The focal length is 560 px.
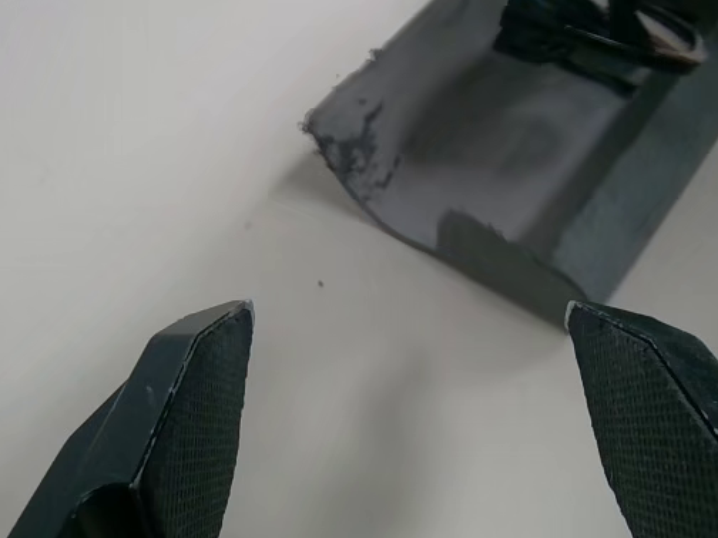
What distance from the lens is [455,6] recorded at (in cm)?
20.3

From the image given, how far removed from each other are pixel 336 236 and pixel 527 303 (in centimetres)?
7.7

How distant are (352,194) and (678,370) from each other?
144 millimetres

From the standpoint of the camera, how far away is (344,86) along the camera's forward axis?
18.4cm

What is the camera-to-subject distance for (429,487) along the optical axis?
0.528 feet

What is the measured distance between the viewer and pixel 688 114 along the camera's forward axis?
0.183m

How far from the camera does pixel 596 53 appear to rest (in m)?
0.204

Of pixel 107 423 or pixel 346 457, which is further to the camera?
pixel 346 457

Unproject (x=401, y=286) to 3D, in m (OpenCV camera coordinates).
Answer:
(0.015, 0.006, 0.203)

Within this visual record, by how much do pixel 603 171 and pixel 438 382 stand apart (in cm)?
8.6

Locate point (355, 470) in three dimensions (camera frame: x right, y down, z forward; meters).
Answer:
(-0.001, 0.060, 0.167)

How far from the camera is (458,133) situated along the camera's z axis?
8.58 inches

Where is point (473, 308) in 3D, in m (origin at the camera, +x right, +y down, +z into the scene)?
(0.039, 0.013, 0.192)

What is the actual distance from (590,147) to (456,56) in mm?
61

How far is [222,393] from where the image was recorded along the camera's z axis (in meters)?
0.084

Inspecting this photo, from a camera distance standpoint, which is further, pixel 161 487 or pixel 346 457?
pixel 346 457

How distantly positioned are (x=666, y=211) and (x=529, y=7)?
0.293 feet

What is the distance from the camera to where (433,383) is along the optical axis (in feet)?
0.588

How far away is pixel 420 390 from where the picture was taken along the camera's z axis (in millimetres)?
179

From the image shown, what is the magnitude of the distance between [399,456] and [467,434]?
0.070 ft

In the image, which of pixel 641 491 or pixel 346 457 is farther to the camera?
pixel 346 457
